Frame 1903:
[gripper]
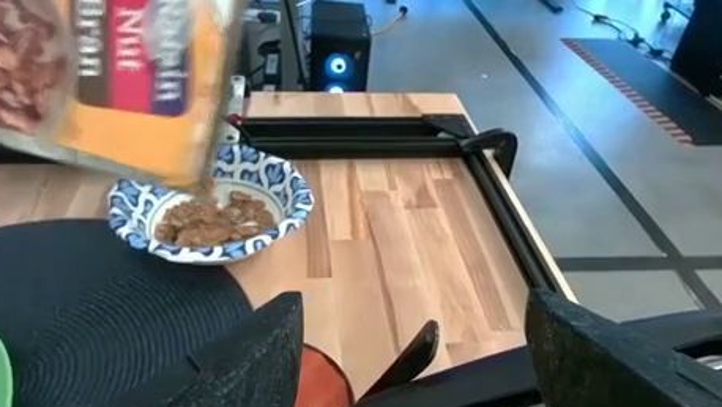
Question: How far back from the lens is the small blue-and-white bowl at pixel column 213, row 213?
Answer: 0.53m

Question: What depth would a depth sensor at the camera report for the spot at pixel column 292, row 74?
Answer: 1.93m

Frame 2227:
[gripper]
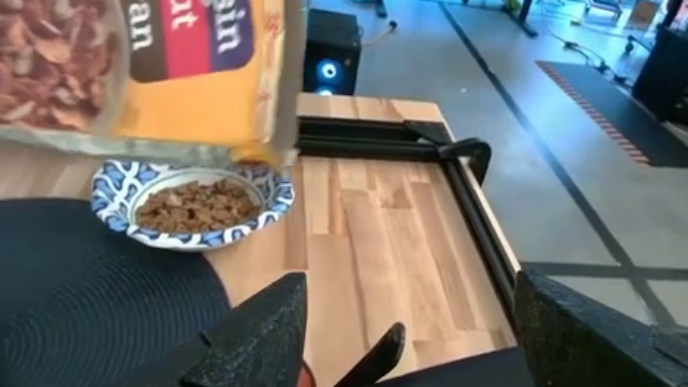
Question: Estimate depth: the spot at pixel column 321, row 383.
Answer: 0.37m

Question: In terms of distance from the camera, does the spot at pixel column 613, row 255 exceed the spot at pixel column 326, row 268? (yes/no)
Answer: yes

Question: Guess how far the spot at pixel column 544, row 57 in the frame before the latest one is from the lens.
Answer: 3.36m

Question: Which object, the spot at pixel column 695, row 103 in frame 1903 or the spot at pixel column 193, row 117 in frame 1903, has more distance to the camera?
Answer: the spot at pixel column 695, row 103 in frame 1903

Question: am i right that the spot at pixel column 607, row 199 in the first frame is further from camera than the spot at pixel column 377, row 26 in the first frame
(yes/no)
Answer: no

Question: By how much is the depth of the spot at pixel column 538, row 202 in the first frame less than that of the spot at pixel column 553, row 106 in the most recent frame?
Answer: 0.96m

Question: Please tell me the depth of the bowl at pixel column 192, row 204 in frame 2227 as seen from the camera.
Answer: 0.51m

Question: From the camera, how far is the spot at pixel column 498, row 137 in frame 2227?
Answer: 2.59m

